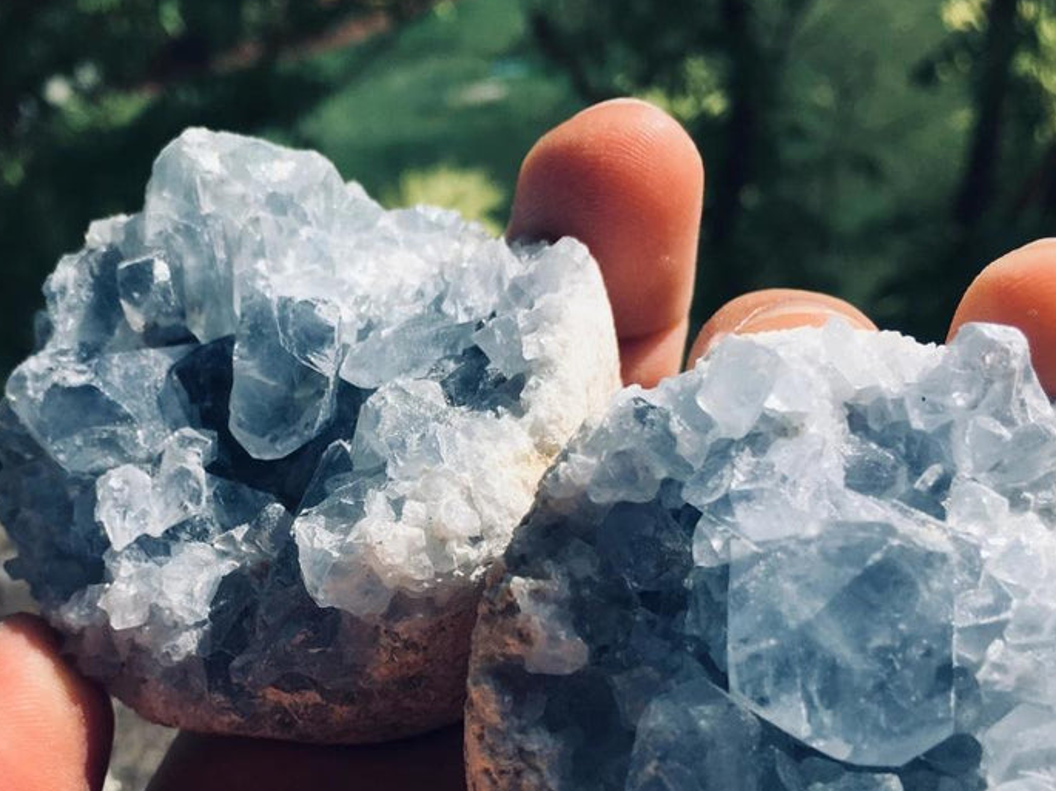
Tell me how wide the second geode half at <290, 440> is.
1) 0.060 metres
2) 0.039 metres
1) 0.060 metres
